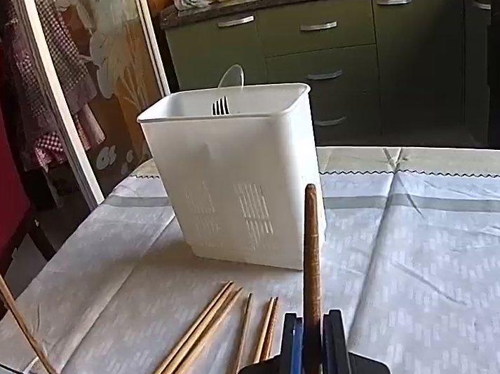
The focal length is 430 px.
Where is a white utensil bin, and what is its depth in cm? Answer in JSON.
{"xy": [232, 153], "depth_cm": 33.3}
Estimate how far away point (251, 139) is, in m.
0.318
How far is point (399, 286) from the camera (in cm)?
36.3
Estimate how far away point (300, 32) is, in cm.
166.9
